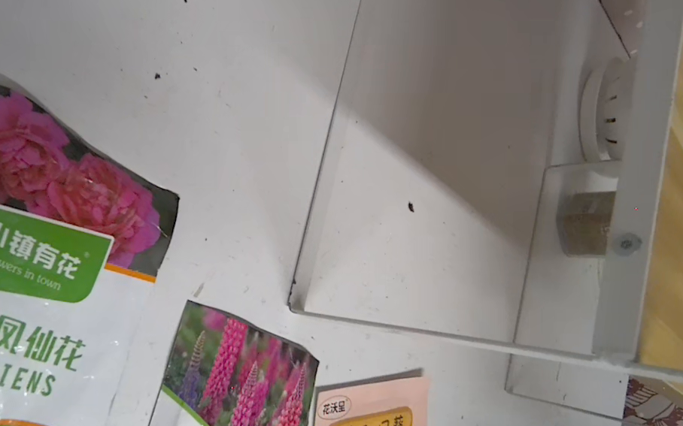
Is point <681, 38> or point <18, 271> the nearer one? Reply in plain English.
Point <18, 271>, it seems.
Estimate the distance between the camera and point <344, 209>. (Unit: millimetres) Reply in plain English.
It's 327mm away.
How do point <394, 8> and point <614, 304> compare, which is closer to the camera? Reply in plain English.
Point <614, 304>.
What's the distance from my viewpoint to point <647, 358>, in millimetres? Reply in plain English.
That's 189mm.
What's the spatial distance between point <344, 209> and point <647, 358>, in millimetres? Reply in plain English.
My estimate is 176mm.
Let me know the depth of point <401, 146>. (Unit: millimetres) Reply in plain English.
Approximately 372mm.
